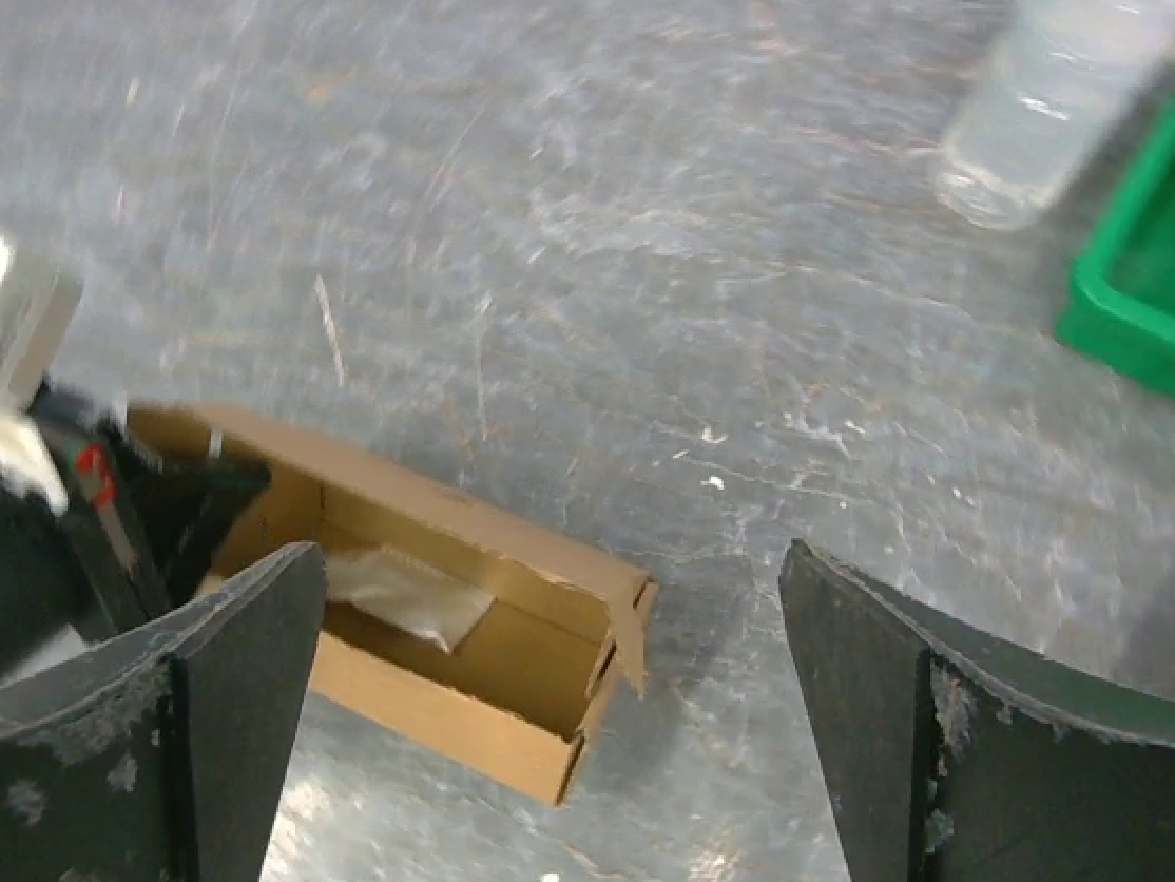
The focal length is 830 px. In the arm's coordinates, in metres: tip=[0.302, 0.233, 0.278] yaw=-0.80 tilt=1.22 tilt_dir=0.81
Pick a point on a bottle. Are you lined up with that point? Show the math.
Bottle: at (1102, 15)
Spot straight below the gripper: (609, 662)
Offset right in the image ~ 0.208 m
Offset up in the image ~ 0.236 m
Image right, in the arm's axes = (cos(yaw), sin(yaw)) = (cos(-0.80), sin(-0.80)) = (0.697, -0.717)
Image up, in the arm's axes = (-sin(yaw), cos(yaw)) = (0.717, 0.697)
Move = offset right * image right + offset up * image up = 0.208 * (0.697, -0.717) + 0.236 * (0.717, 0.697) = (0.314, 0.015) m
Goal = tip + move = (0.302, 0.233) + (0.314, 0.015) = (0.616, 0.248) m
Distance to move = sqrt(0.314**2 + 0.015**2) = 0.314 m
Lined up (within 0.02 m)? 0.314 >= 0.02, so no
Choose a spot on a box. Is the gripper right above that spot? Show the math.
Box: at (557, 638)
Spot straight below the gripper: (609, 662)
Offset right in the image ~ -0.027 m
Offset up in the image ~ 0.017 m
Image right, in the arm's axes = (cos(yaw), sin(yaw)) = (cos(-0.80), sin(-0.80)) = (0.697, -0.717)
Image up, in the arm's axes = (-sin(yaw), cos(yaw)) = (0.717, 0.697)
Move = offset right * image right + offset up * image up = -0.027 * (0.697, -0.717) + 0.017 * (0.717, 0.697) = (-0.007, 0.031) m
Goal = tip + move = (0.302, 0.233) + (-0.007, 0.031) = (0.295, 0.264) m
Distance to move = sqrt((-0.007)**2 + 0.031**2) = 0.032 m
Lined up (within 0.02 m)? 0.032 >= 0.02, so no
